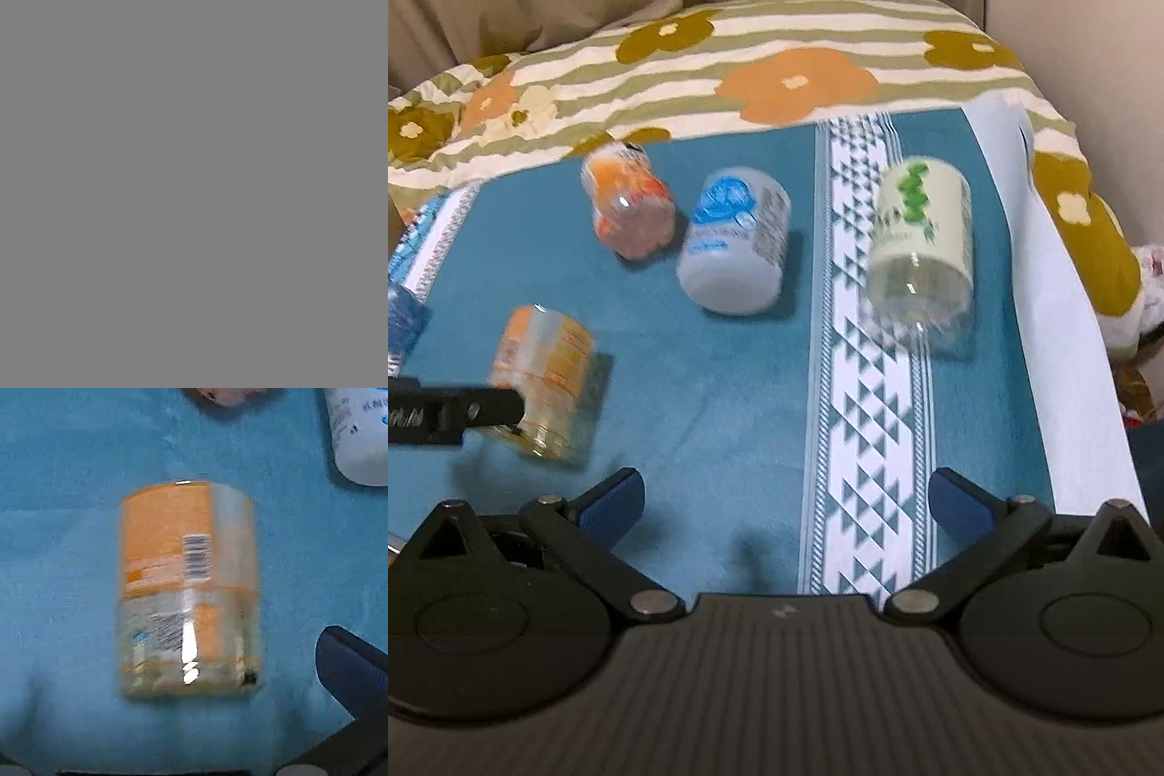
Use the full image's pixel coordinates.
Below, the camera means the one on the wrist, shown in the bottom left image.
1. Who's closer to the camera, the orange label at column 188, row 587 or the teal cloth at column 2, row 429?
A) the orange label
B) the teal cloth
A)
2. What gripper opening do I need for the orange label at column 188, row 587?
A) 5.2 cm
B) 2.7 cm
A)
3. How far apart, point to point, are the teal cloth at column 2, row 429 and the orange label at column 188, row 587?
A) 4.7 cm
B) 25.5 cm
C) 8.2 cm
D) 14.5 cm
D)
